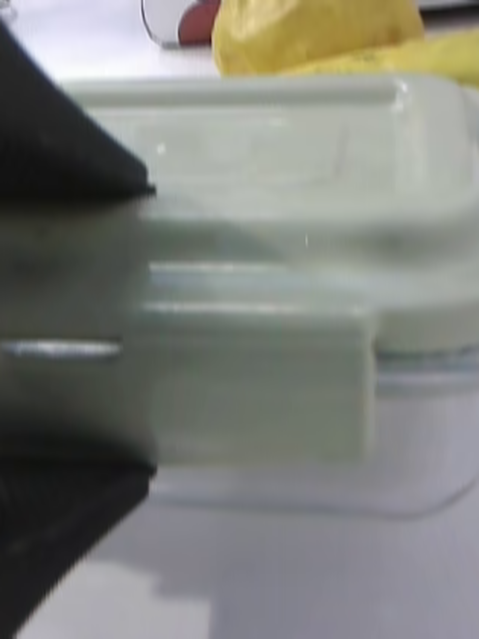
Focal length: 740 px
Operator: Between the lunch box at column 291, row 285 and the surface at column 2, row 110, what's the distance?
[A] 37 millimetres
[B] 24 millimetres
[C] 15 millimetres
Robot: A
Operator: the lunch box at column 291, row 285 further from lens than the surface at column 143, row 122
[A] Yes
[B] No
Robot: B
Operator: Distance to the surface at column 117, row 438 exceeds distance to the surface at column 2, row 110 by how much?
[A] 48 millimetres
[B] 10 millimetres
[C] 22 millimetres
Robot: C
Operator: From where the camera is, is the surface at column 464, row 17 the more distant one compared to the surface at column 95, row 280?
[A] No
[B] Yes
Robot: B
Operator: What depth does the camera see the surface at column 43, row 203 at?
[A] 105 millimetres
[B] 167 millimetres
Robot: A
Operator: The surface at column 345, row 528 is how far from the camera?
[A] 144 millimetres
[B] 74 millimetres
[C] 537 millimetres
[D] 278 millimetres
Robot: A
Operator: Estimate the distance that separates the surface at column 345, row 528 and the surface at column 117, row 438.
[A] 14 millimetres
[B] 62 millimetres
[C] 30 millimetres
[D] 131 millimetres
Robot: B
